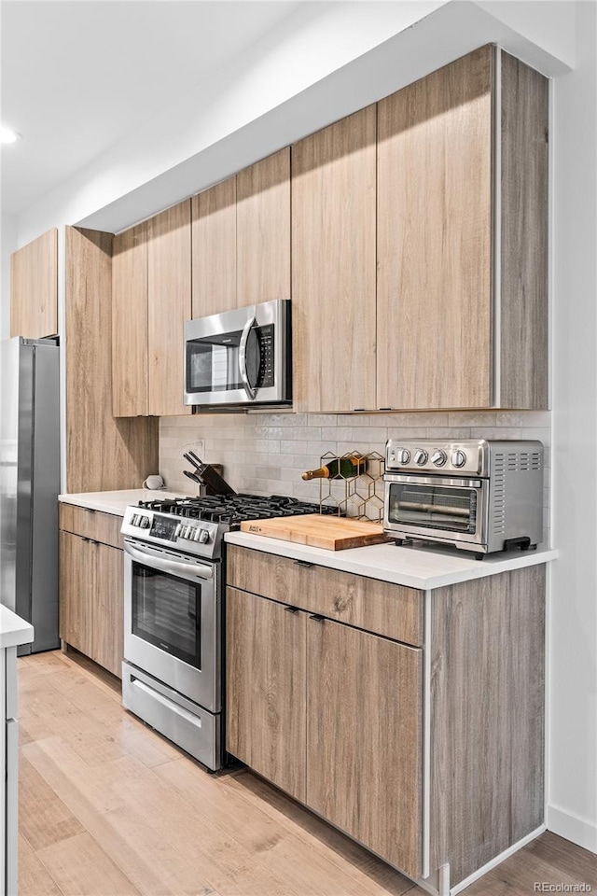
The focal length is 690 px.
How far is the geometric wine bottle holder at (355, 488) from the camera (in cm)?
291.4
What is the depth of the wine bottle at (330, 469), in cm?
288.5
